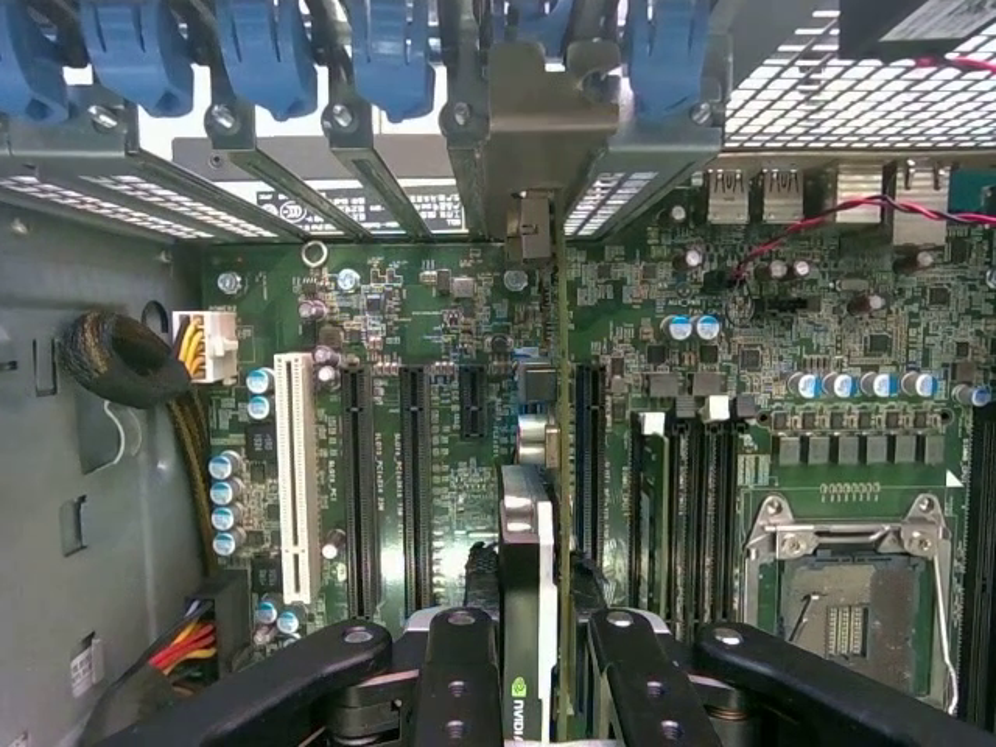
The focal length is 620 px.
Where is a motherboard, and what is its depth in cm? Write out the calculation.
Pixel: (769, 428)
Endpoints: (205, 388), (971, 457)
Size in the image = √((971 − 205)² + (457 − 388)²) = 769 px
Actual size ≈ 27.7 cm
Distance = focal length × actual size ÷ size in the image = 620 × 27.7 ÷ 769 = 22.3 cm
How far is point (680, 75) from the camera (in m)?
0.093
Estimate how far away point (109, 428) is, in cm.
17.1
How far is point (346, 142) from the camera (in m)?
0.106
